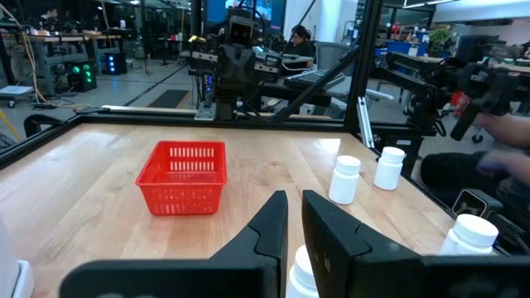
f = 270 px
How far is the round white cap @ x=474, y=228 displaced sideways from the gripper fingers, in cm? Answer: right: 20.5 cm
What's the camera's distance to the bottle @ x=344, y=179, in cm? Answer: 41.2 cm
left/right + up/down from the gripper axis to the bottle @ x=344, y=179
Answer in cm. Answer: right: 10.8 cm / down: 12.5 cm
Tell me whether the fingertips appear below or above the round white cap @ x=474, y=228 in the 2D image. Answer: above
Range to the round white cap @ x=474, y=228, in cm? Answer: 27.7 cm
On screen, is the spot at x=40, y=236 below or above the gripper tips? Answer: below
